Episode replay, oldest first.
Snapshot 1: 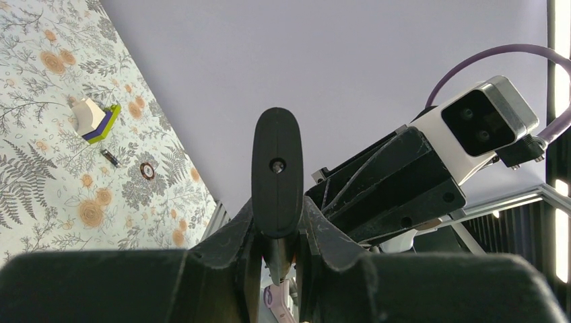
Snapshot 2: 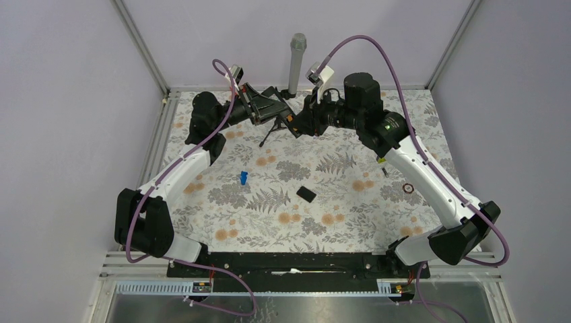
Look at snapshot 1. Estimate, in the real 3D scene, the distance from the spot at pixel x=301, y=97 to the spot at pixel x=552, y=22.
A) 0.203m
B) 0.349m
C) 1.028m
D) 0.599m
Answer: D
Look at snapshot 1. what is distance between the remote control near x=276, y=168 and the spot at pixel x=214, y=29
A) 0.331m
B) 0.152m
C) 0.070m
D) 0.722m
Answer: D
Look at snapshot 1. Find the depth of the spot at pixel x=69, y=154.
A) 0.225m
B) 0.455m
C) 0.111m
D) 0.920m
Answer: B
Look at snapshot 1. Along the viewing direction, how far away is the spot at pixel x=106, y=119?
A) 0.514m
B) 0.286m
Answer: A
